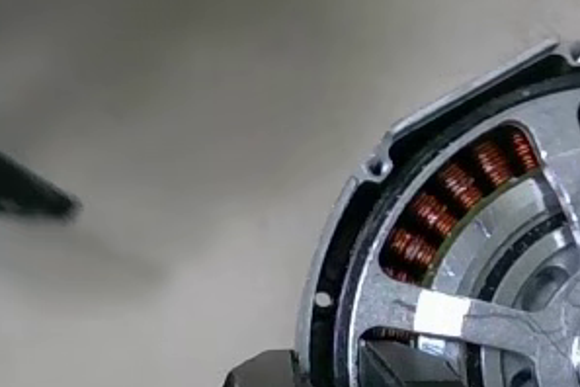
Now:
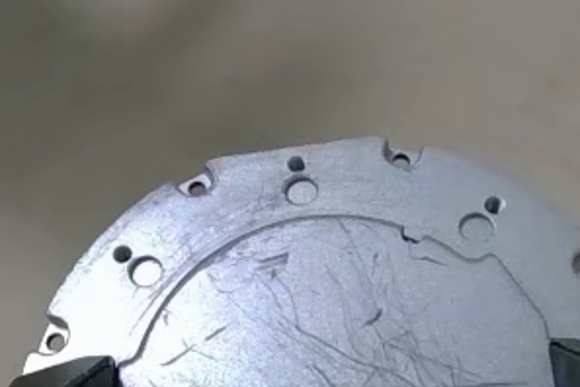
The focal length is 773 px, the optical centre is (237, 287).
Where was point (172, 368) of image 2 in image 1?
out of view
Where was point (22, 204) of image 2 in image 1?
[181, 215]
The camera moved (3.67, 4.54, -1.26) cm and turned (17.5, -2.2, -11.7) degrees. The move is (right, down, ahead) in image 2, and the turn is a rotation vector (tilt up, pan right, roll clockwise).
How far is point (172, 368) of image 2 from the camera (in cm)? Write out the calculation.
Same point in image 1: out of view, so can't triangulate
Depth by eye ≈ 10.1 cm
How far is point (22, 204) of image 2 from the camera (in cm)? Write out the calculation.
Same point in image 1: (181, 215)
Lens distortion: small
Without the rotation = (181, 215) rotated by (-17.5, 2.2, 11.7) degrees = (202, 445)
Parallax in y = 445 − 204 = 241 px
Pixels from centre = 445 − 287 = 158 px
Depth = (focal length × move down − pixels from centre × move ahead) / parallax = (773 × 4.54 − 158 × (-1.26)) / 241 = (3509.42 − (-199.08)) / 241 = 3708.5 / 241 = 15.4 cm
